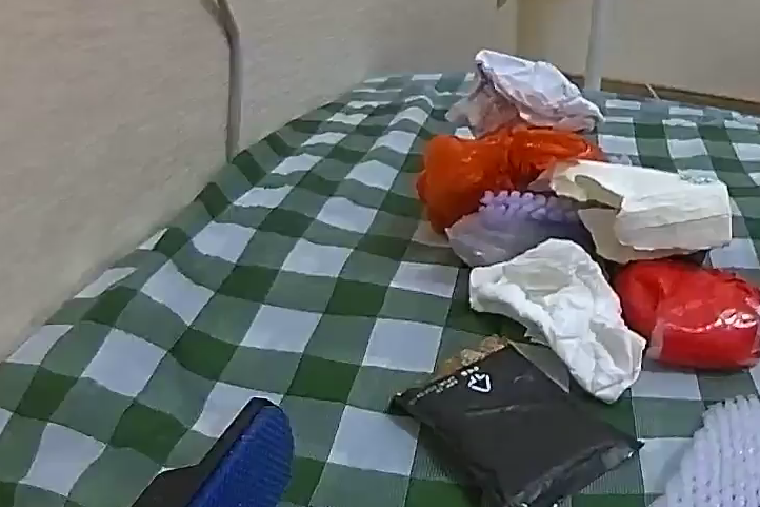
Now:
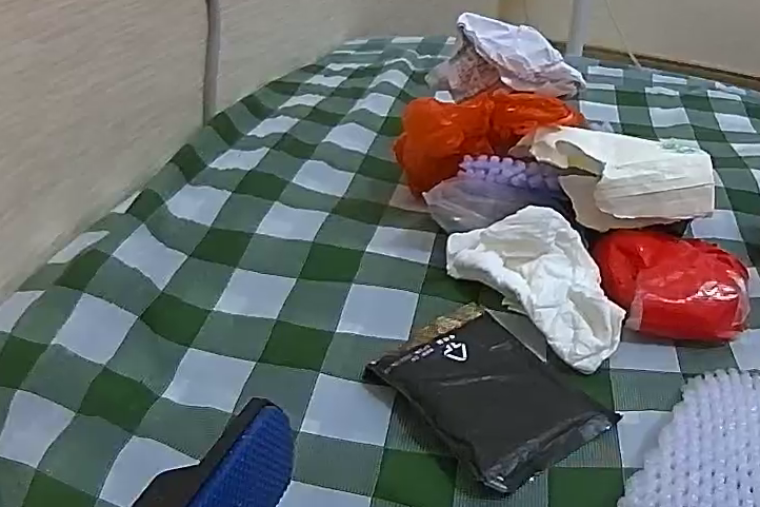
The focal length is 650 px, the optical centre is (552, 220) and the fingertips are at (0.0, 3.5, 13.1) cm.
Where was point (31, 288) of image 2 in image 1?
[58, 322]
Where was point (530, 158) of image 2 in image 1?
[549, 192]
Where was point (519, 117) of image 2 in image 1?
[538, 152]
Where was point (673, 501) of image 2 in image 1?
out of view
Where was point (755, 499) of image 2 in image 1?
out of view
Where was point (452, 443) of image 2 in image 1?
[477, 472]
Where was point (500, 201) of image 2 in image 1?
[521, 235]
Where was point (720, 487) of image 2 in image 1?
out of view
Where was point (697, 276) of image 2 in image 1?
[716, 305]
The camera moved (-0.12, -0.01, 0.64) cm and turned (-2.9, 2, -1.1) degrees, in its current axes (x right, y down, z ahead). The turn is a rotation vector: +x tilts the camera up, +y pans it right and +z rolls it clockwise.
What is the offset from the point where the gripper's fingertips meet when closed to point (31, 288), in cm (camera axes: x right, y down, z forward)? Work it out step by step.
In image 1: (58, 322)
Lens distortion: too large to triangulate
Depth: about 23.4 cm
Right of the camera: about -24.8 cm
Down from the camera: about 3.2 cm
Offset = (right, down, depth) - fingertips = (-24.8, 3.2, 23.4) - (0.0, 3.5, 13.1) = (-24.8, -0.3, 10.3) cm
Would the fingertips close on that exact spot? no
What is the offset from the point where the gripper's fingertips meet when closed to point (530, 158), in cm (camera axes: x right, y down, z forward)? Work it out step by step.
In image 1: (549, 192)
Lens distortion: small
Without the rotation = (549, 192) rotated by (2.9, -2, 1.1) degrees = (527, 159)
Shift in x = 527 - 530 = -3 px, too small to triangulate
Depth: about 33.9 cm
Right of the camera = (x - centre x) * depth / focal length = (530 - 552) * 33.9 / 650 = -1.1 cm
Down from the camera = (y - centre y) * depth / focal length = (158 - 220) * 33.9 / 650 = -3.2 cm
Offset = (right, down, depth) - fingertips = (-1.1, -3.2, 33.9) - (0.0, 3.5, 13.1) = (-1.1, -6.7, 20.8) cm
Would the fingertips close on that exact spot? no
